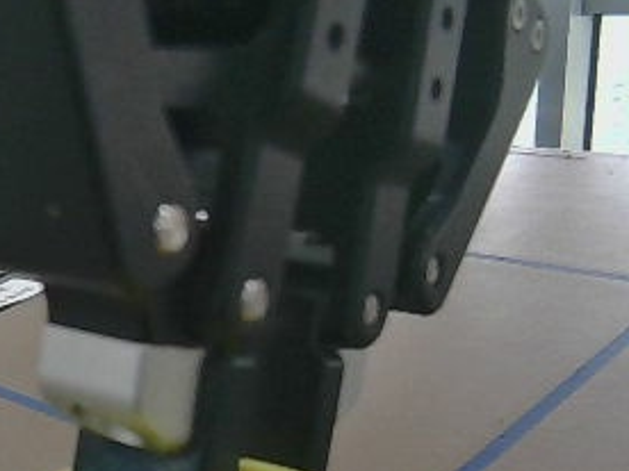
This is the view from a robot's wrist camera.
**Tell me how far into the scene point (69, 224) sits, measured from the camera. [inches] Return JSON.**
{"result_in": 4.3}

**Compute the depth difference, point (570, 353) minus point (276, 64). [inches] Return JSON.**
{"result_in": 22.5}

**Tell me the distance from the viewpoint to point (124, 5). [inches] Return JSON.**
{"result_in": 4.1}

